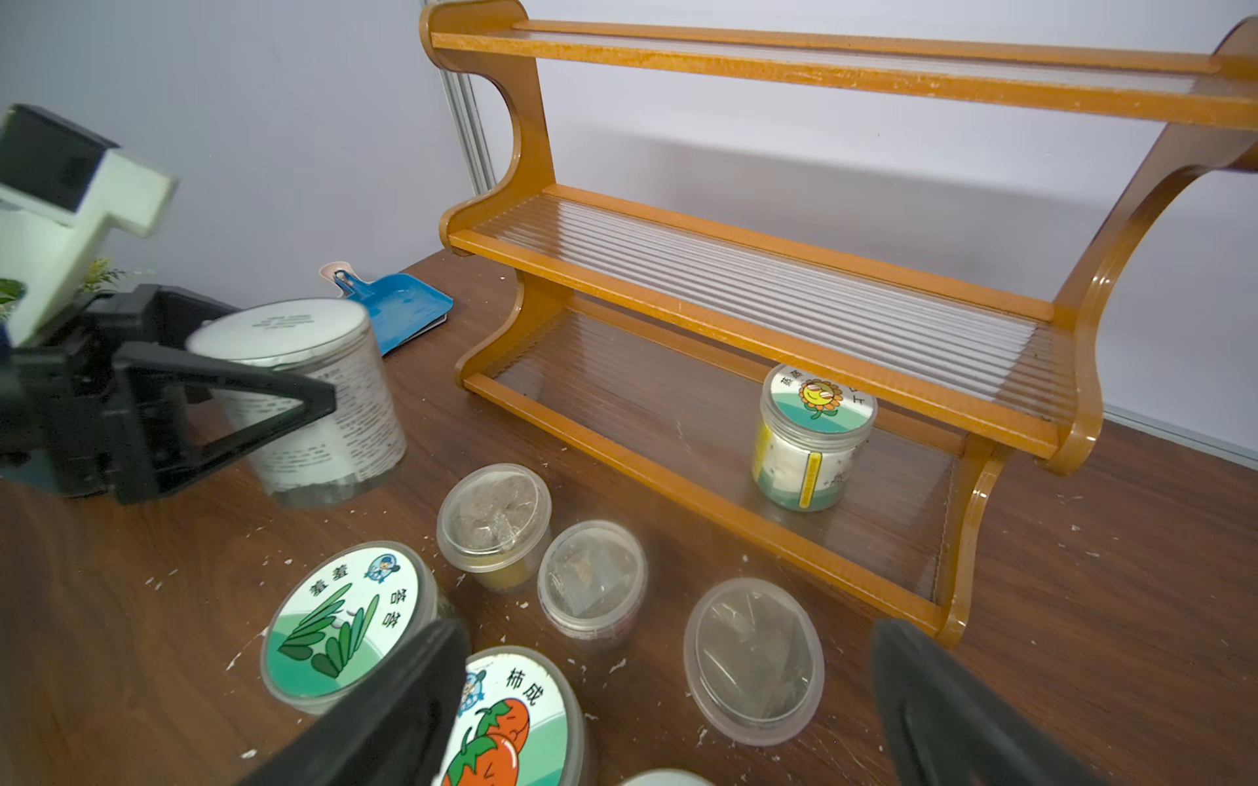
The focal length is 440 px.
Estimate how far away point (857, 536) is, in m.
0.367
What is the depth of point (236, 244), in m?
0.577
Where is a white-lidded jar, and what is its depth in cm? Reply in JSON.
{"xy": [354, 439], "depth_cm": 28.0}
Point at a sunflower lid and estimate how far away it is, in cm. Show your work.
Position in the image: (813, 436)
Edge pixels: (758, 426), (852, 460)
Span in the image = sqrt((852 - 758)**2 + (460 - 426)**2) = 100 px
Physical span ~ 7.2 cm
Depth = focal length * physical span / span in the image = 440 * 7.2 / 100 = 31.7 cm
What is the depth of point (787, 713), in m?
0.232
